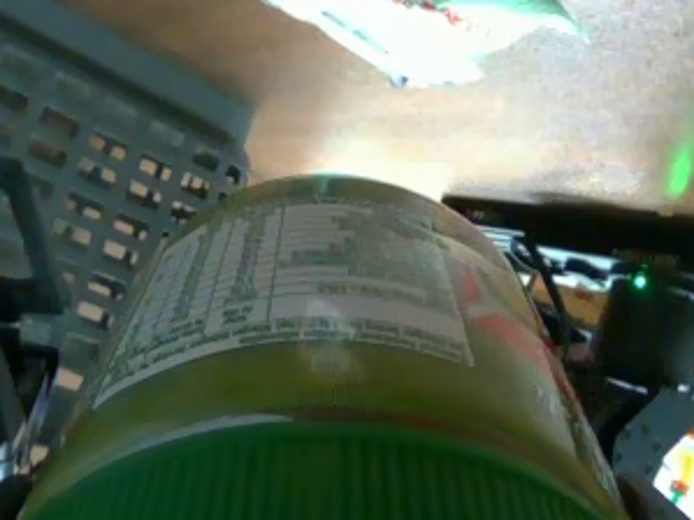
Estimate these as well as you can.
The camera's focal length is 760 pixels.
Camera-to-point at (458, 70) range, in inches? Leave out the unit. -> 10.8
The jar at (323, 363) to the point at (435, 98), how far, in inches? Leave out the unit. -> 14.3
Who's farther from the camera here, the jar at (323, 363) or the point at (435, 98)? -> point at (435, 98)
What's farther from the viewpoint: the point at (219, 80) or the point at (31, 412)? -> point at (219, 80)
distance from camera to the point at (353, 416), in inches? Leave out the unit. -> 2.7
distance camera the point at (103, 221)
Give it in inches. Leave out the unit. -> 20.4
